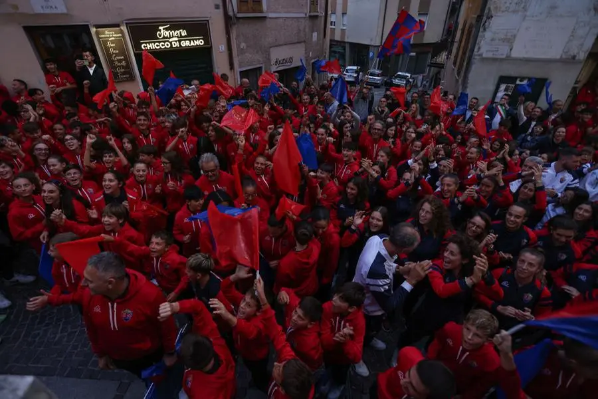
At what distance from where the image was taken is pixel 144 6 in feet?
36.4

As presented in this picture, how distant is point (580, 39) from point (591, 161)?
911 cm

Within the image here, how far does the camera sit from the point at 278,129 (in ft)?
22.8

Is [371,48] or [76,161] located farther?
[371,48]

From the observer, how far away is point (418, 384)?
77.0 inches

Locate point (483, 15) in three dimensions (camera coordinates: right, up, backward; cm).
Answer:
(836, 833, -1295)

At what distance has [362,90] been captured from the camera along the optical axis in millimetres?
11953

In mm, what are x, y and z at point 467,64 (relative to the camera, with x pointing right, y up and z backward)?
(8649, 6943, -14672)

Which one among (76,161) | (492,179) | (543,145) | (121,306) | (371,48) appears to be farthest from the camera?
(371,48)

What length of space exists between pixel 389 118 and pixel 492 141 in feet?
8.77

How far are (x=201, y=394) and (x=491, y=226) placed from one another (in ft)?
13.2

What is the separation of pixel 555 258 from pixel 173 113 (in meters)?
8.53

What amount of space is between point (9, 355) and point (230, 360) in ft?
11.9

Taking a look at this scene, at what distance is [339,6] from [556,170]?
4027 cm

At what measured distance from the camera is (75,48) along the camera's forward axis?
9945mm

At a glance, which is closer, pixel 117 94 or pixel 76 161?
pixel 76 161

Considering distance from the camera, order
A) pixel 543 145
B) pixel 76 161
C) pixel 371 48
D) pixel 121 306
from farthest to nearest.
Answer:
pixel 371 48 → pixel 543 145 → pixel 76 161 → pixel 121 306

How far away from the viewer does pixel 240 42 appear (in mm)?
15000

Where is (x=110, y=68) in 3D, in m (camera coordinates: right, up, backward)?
(-7.08, 4.90, -10.73)

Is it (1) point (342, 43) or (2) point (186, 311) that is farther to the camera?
(1) point (342, 43)

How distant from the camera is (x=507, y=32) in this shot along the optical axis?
12656 mm

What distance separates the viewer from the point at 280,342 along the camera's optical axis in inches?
105

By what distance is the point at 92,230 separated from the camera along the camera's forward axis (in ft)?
12.2
